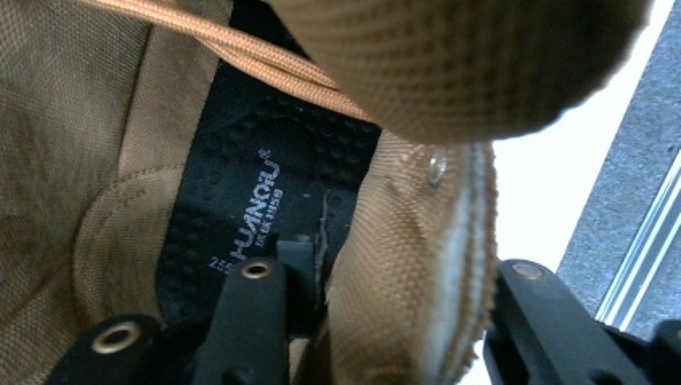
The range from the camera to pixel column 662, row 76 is seven hundred sixty-three millimetres.
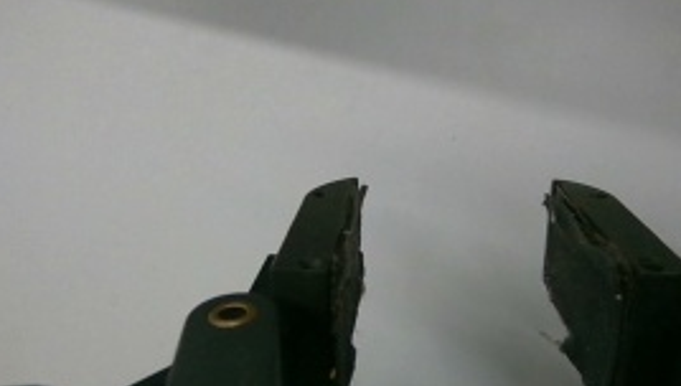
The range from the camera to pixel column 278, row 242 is one hundred sixty-one millimetres.
